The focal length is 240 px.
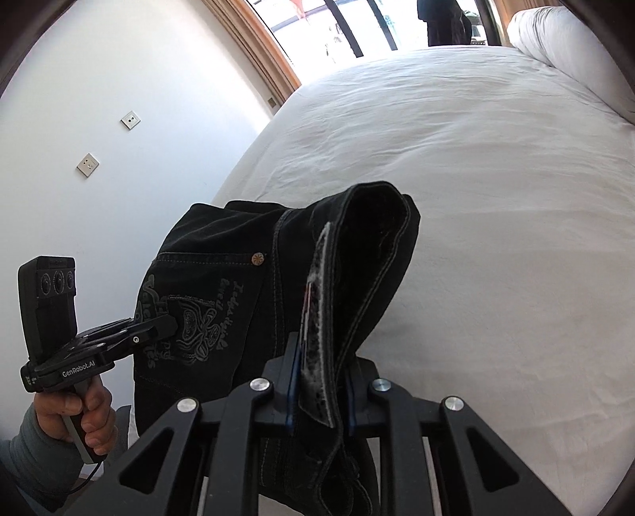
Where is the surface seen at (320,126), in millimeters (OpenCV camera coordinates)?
(3, -286, 409)

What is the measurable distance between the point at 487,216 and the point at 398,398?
0.637 ft

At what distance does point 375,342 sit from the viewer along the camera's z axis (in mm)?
174

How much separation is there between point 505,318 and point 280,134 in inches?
20.24

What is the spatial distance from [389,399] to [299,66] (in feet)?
8.143

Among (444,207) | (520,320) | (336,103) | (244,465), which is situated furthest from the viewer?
(336,103)

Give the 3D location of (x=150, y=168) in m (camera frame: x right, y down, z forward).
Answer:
(-0.855, -0.544, 0.943)

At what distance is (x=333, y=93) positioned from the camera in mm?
511

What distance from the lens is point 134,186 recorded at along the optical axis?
87.5 cm

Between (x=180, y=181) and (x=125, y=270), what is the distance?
22.54 inches

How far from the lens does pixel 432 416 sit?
0.210ft

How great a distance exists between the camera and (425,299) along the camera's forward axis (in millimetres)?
174

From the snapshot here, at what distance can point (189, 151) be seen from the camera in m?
1.152

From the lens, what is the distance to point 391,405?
0.217 feet

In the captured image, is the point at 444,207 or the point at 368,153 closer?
the point at 444,207

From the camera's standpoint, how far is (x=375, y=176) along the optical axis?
26.9cm

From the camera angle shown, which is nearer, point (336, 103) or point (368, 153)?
point (368, 153)
